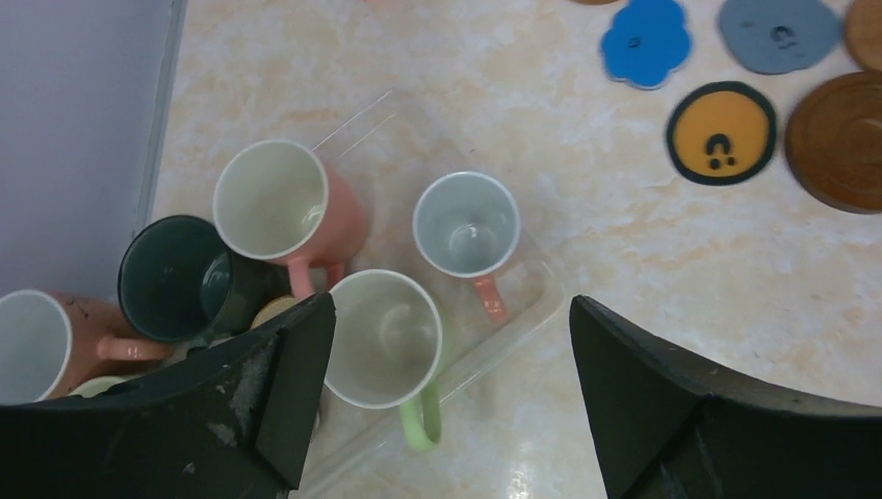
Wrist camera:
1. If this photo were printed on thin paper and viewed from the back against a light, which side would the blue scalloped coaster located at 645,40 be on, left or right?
left
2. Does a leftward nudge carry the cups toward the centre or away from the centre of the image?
away from the centre
